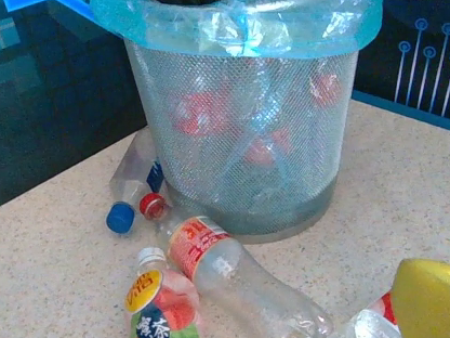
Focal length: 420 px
To reach the horizontal middle of the picture, the blue-capped bottle at 121,216 must slide right.
Relative to the gripper's fingertips, the more distant of the red-and-white label and the pink-labelled bottle at 160,334 is the red-and-white label.
versus the blue-capped bottle at 121,216, the pink-labelled bottle at 160,334 in camera depth: closer
the on-screen vertical direction for getting the pink-labelled bottle at 160,334 to the blue-capped bottle at 121,216 is up
